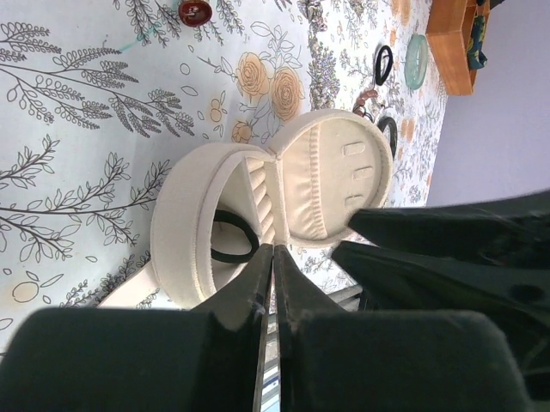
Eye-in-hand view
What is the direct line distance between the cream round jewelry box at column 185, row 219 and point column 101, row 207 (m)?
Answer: 0.040 m
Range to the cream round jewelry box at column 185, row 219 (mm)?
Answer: 153 mm
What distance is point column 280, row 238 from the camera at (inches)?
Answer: 9.1 in
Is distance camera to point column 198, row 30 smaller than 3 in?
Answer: no
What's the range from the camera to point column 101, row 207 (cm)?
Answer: 15.5 cm
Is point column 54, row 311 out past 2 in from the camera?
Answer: no
